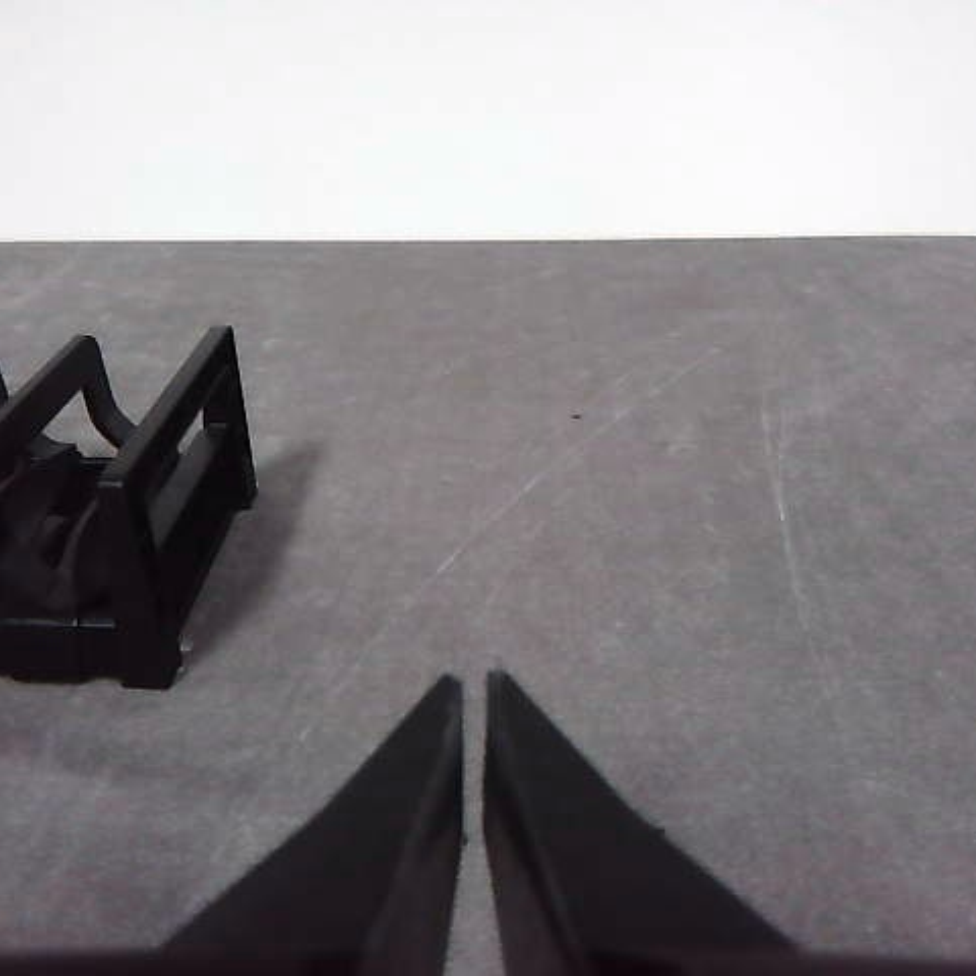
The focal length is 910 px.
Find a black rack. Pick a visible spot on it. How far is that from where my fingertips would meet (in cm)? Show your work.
Where the fingertips would meet: pixel (477, 705), depth ≈ 12.3 cm
Black rack: pixel (21, 558), depth ≈ 29.2 cm
Forward = object depth - fingertip depth = 29.2 - 12.3 = 16.9 cm
Right of the fingertips ≈ -14.3 cm
Down from the fingertips ≈ -0.7 cm
Straight-line distance = sqrt(forward^2 + right^2 + down^2) = sqrt(16.9^2 + (-14.3)^2 + (-0.7)^2) = 22.1 cm
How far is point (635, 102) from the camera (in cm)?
63.9
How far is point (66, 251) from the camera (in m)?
0.669
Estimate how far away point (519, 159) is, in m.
0.657
